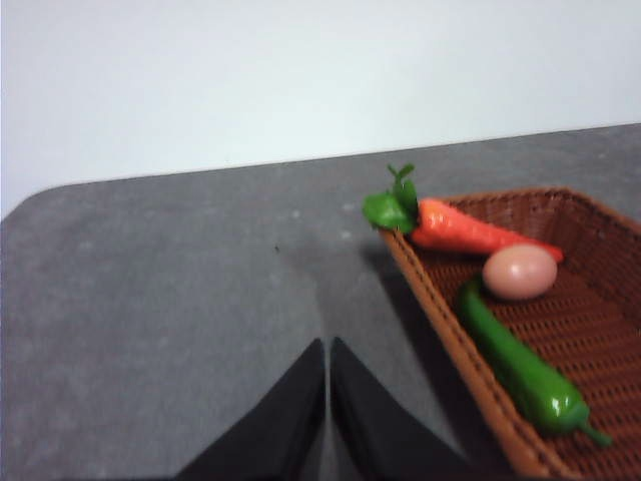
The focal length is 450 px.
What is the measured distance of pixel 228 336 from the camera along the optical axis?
37.1cm

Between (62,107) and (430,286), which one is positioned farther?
(62,107)

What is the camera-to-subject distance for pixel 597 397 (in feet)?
0.928

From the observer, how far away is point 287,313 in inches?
15.52

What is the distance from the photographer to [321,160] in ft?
2.447

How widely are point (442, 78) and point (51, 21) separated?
0.569m

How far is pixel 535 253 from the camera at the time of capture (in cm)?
35.7

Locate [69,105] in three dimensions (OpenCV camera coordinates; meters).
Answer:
(-0.371, -0.195, 0.657)

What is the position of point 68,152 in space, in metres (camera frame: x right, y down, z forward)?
(-0.390, -0.133, 0.688)

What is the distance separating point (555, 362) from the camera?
311mm

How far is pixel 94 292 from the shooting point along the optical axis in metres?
0.441

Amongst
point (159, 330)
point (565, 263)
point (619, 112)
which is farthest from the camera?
point (619, 112)

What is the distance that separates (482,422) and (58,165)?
0.689 m

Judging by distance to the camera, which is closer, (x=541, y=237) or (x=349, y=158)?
(x=541, y=237)

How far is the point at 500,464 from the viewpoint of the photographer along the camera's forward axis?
0.259m

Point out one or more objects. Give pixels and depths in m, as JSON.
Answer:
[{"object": "basket", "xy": [600, 331], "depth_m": 0.336}]

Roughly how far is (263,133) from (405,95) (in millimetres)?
237

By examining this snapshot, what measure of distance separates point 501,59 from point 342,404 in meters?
0.777
